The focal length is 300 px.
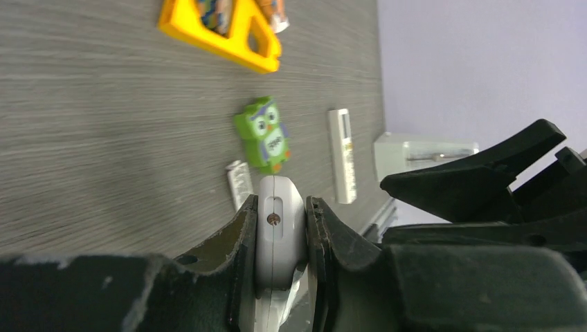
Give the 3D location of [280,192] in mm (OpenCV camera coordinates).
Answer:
(-5, 10, 122)

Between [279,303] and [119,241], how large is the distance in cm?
12.7

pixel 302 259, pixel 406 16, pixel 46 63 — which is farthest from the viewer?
pixel 406 16

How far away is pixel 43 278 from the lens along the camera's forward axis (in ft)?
0.106

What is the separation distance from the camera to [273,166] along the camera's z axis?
0.994 feet

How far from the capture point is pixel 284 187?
4.86 inches

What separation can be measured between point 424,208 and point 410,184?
3.0cm

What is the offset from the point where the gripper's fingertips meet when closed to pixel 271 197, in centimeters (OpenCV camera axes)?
(-0.6, -0.6, -2.8)

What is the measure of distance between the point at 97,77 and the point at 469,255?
20.9cm

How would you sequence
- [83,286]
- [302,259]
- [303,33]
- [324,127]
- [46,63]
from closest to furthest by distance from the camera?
[83,286] → [302,259] → [46,63] → [303,33] → [324,127]

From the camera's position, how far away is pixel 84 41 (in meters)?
0.171

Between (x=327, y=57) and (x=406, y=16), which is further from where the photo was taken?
(x=406, y=16)

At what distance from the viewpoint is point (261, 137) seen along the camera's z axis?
0.285 m

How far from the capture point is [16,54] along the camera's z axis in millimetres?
146

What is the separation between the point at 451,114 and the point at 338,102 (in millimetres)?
363

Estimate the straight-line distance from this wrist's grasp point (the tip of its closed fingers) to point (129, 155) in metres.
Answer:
0.116

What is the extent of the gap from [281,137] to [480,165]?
180 millimetres

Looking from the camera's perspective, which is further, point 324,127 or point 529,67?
point 529,67

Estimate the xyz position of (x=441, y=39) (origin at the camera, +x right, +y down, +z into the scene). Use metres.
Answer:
(0.342, -0.295, 0.685)

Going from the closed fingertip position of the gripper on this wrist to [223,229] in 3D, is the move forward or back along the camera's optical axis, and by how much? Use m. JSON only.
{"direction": "back", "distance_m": 0.048}

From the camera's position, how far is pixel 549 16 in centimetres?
59.0

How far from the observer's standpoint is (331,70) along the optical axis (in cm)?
47.1

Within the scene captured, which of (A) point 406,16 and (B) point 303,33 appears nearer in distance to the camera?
(B) point 303,33

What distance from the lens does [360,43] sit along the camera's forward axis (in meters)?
0.598

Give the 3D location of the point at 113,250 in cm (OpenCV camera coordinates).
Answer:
(-11.1, 5.2, 18.4)

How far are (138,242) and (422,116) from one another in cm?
70.2

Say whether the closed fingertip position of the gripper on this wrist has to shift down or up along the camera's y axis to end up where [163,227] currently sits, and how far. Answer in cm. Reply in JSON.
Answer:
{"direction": "down", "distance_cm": 2.6}
